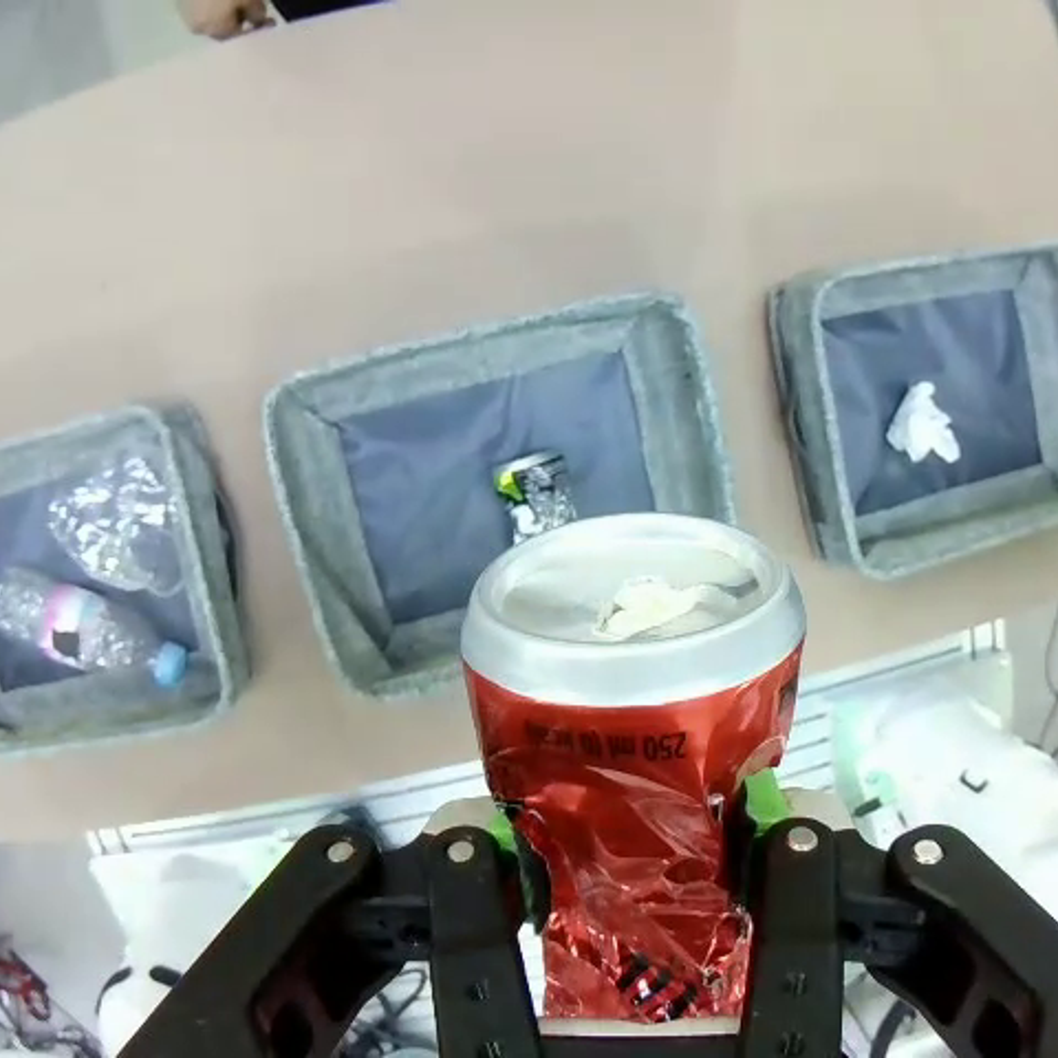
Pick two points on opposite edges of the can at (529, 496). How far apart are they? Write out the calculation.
Physical size: about 4.5 cm
Endpoints: (506, 504), (567, 484)
Size in pixels = sqrt((567 - 506)^2 + (504 - 484)^2) = 64 px
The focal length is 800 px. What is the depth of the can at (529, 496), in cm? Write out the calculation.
Distance from the camera = focal length * physical size / size in pixels = 800 * 4.5 / 64 = 56.2 cm
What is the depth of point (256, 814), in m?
0.733
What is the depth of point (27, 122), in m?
0.461
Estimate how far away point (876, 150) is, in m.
0.584
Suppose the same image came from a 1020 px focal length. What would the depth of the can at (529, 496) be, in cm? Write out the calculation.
Distance from the camera = focal length * physical size / size in pixels = 1020 * 4.5 / 64 = 71.7 cm
